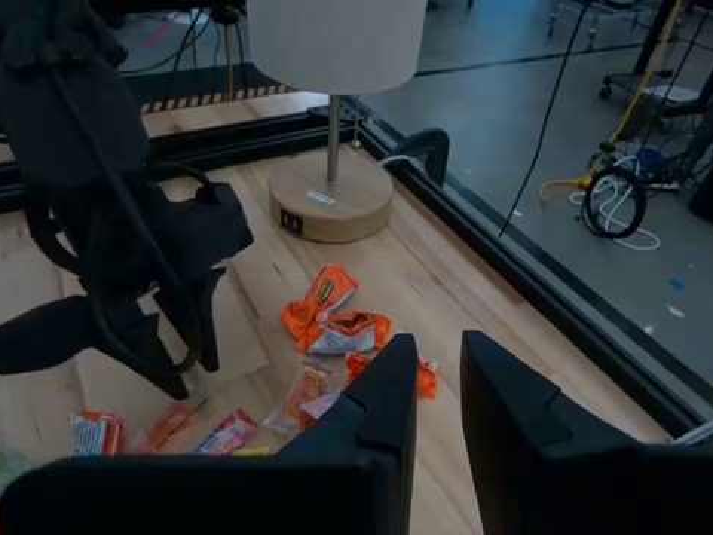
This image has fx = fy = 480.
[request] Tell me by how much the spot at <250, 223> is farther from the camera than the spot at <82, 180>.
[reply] 301 mm.
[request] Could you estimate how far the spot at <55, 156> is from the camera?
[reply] 230 mm.
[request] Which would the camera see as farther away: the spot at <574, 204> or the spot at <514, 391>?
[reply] The spot at <574, 204>.
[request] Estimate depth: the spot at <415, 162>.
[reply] 614 mm.
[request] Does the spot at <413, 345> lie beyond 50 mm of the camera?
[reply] Yes.
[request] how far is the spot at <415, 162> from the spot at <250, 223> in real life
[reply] 223 mm.
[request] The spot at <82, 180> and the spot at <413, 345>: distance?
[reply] 206 mm.
